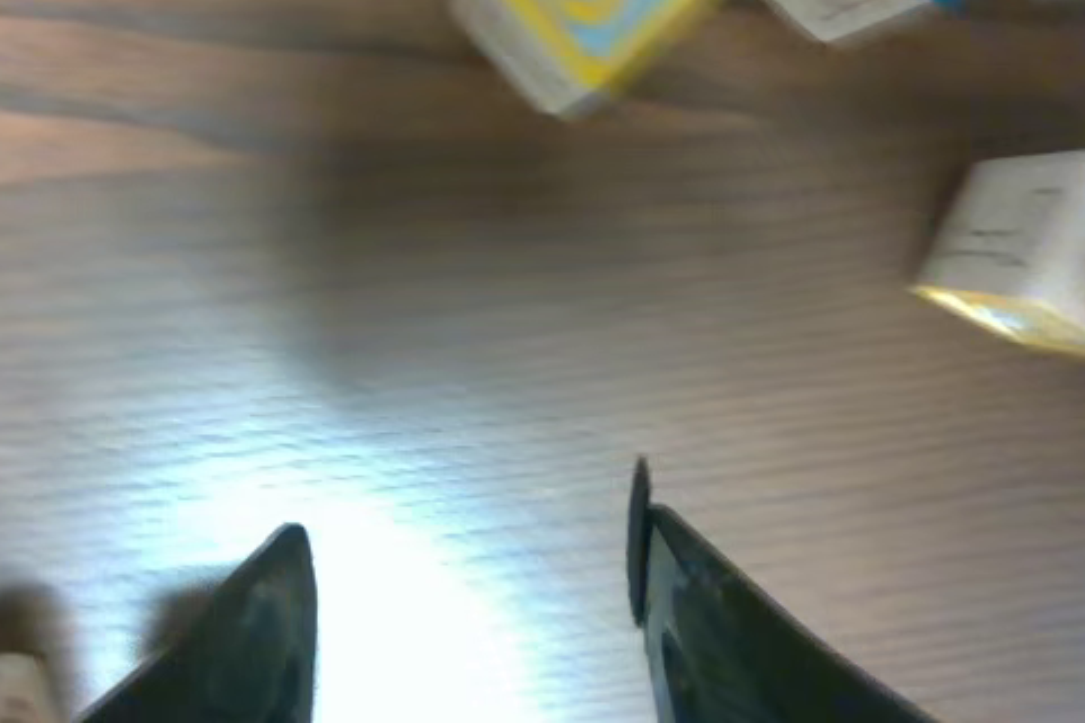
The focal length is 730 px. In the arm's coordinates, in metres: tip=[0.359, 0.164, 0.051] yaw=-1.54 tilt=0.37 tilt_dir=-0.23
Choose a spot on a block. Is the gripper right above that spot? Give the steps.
Block: pixel (1059, 253)
Spot straight below the gripper: (431, 459)
Gap right in the picture ≈ 0.111 m
Gap up in the picture ≈ 0.044 m
Picture right, in the arm's axes = (cos(yaw), sin(yaw)) = (cos(-1.54), sin(-1.54)) = (0.031, -1.000)
Picture up, in the arm's axes = (-sin(yaw), cos(yaw)) = (1.000, 0.031)
Move = gap right * picture right + gap up * picture up = 0.111 * (0.031, -1.000) + 0.044 * (1.000, 0.031) = (0.047, -0.110) m
Target = tip + move = (0.359, 0.164) + (0.047, -0.110) = (0.406, 0.054) m
Distance to move = sqrt(0.047^2 + (-0.110)^2) = 0.120 m
Lined up (within 0.02 m)? 0.120 >= 0.02, so no
